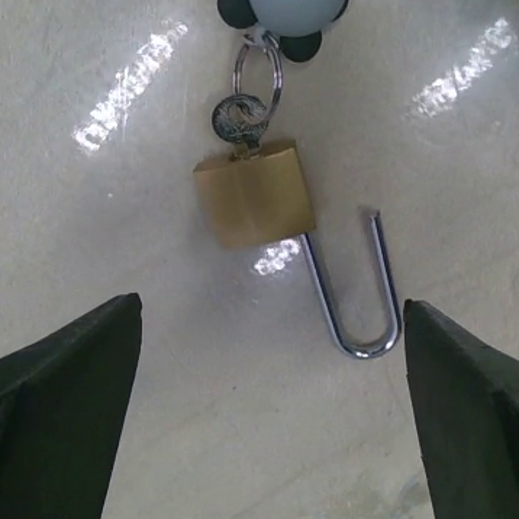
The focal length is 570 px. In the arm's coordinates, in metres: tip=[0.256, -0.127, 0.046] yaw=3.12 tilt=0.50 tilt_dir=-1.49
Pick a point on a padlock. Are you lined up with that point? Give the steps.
Padlock: pixel (255, 200)
Going straight down, the gripper lands at: (280, 258)
Gap right in the image ≈ -0.005 m
Gap up in the image ≈ 0.023 m
Image right, in the arm's axes = (cos(yaw), sin(yaw)) = (cos(3.12), sin(3.12)) = (-1.000, 0.022)
Image up, in the arm's axes = (-sin(yaw), cos(yaw)) = (-0.022, -1.000)
Move = gap right * image right + gap up * image up = -0.005 * (-1.000, 0.022) + 0.023 * (-0.022, -1.000) = (0.004, -0.023) m
Goal = tip + move = (0.256, -0.127) + (0.004, -0.023) = (0.260, -0.150) m
Distance to move = sqrt(0.004^2 + (-0.023)^2) = 0.023 m
Lined up (within 0.02 m)? 0.023 >= 0.02, so no
